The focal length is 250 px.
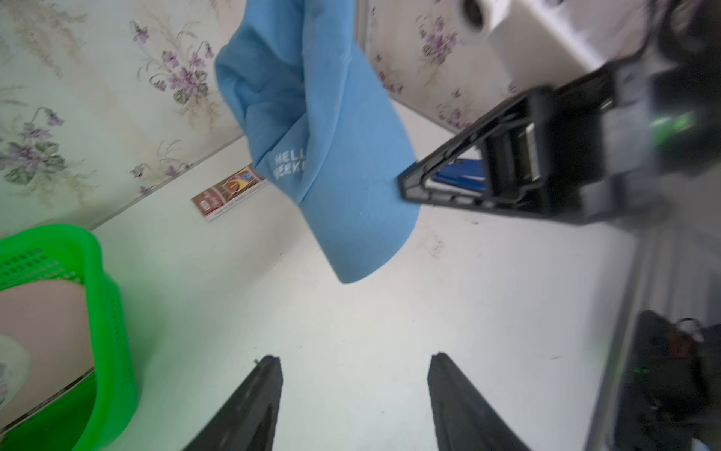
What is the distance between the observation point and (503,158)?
14.7cm

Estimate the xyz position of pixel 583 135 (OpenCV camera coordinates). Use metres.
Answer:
(0.114, -0.041, 0.126)

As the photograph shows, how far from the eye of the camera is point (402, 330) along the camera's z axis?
1.168 feet

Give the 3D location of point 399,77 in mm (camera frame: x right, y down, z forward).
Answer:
(119, -367, 683)

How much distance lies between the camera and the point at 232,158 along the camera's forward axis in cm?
50.2

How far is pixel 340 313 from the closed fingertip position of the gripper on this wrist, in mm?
278

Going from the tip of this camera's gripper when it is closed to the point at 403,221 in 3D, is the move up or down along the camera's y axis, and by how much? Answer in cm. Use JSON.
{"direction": "up", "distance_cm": 5.1}

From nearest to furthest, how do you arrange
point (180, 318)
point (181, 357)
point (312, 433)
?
point (312, 433) → point (181, 357) → point (180, 318)

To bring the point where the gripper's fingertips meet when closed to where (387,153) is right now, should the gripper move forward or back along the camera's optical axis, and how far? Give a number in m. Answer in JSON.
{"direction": "forward", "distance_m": 0.064}

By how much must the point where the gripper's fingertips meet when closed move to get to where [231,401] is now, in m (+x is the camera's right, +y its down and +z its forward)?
(-0.035, -0.003, -0.024)

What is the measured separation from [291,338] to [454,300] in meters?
0.243

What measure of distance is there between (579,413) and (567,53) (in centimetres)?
39.7

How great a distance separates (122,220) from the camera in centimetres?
42.1

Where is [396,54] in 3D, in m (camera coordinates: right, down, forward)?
(0.105, -0.404, 0.649)

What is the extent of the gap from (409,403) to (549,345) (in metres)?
0.217

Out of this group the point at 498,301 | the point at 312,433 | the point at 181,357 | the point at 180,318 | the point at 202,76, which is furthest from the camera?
the point at 202,76

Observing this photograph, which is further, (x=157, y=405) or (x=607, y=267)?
(x=607, y=267)

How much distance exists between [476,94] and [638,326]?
19.27 inches

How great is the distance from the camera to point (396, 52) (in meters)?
0.648

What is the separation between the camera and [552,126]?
13.5 cm

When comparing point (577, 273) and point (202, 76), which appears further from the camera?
point (202, 76)

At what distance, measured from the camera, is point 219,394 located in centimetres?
30.8

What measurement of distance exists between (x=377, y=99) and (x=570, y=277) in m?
0.447

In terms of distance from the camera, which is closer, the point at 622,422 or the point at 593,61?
the point at 593,61

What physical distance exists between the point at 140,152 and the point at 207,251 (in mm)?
210

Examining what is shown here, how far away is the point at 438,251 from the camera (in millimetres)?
421

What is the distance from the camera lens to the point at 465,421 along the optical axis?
6.8 centimetres
